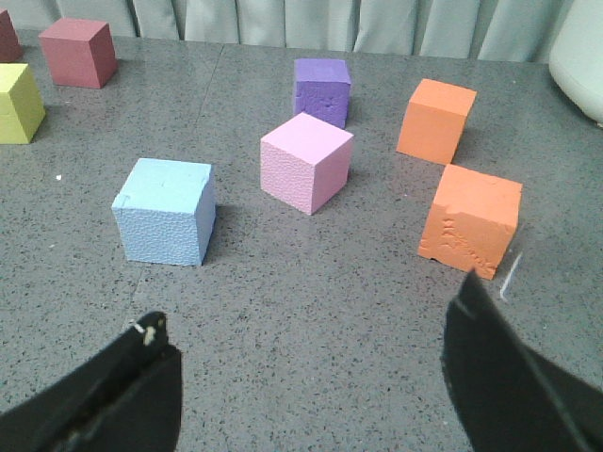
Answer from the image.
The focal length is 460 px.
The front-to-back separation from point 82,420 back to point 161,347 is 1.3 inches.
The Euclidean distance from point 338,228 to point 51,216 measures 10.0 inches.
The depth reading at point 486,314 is 4.0 inches.
